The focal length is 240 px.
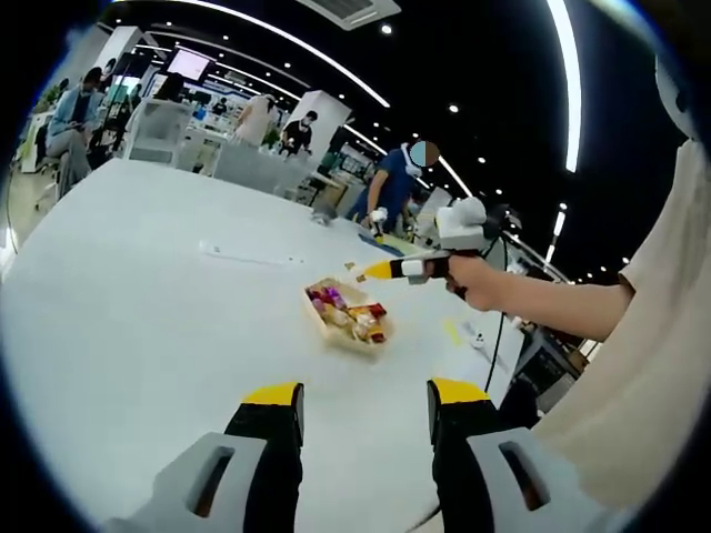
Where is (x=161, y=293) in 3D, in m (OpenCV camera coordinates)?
(-0.303, 0.031, 0.260)

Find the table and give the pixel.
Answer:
[143,301]

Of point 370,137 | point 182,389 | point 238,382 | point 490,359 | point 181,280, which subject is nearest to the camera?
point 182,389

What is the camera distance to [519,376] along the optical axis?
232.0 centimetres

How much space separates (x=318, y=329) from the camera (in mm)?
417

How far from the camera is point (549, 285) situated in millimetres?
243

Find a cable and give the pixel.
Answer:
[500,331]

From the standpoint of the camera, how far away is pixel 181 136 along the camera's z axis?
1.171m

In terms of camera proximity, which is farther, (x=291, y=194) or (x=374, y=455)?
(x=291, y=194)

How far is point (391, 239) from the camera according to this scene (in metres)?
1.621

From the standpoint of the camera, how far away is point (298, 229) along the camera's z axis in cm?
80.9

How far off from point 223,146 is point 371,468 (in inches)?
47.70

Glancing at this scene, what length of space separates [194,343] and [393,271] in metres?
0.300

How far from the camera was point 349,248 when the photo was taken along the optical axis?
0.923 meters

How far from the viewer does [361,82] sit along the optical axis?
298.9 cm

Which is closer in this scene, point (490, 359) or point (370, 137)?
point (490, 359)

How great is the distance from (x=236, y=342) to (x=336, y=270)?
418 millimetres

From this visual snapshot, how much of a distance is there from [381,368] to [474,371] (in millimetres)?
351

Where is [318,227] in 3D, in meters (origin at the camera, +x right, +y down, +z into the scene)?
(-0.179, -0.189, 0.948)
